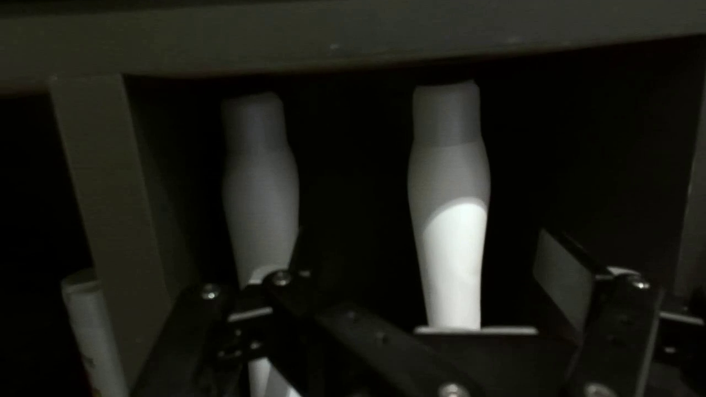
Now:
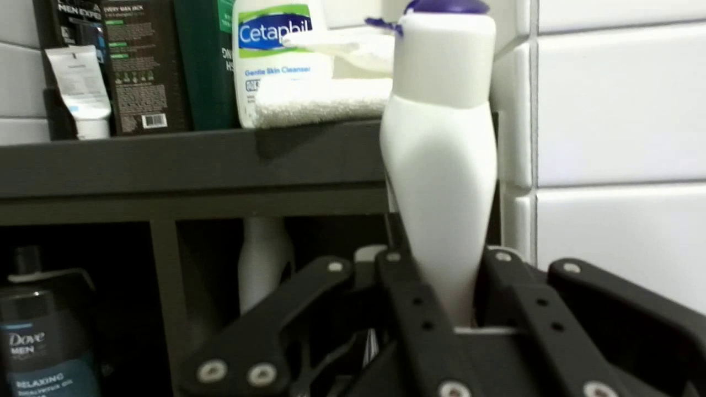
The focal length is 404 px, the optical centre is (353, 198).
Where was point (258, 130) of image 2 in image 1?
out of view
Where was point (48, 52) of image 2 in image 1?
out of view
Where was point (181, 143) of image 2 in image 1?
out of view
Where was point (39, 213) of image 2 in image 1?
out of view
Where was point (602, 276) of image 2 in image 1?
on the gripper
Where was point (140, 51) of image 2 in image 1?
out of view
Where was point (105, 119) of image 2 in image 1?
out of view
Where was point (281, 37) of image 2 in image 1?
out of view
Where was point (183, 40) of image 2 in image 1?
out of view
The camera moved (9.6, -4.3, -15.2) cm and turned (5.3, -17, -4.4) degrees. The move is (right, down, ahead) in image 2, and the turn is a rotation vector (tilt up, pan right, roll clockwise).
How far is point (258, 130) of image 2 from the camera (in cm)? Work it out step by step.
In image 1: out of view, so can't triangulate
Depth by eye ≈ 25.5 cm
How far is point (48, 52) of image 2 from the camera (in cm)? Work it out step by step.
In image 1: out of view, so can't triangulate
Depth by eye ≈ 39.6 cm
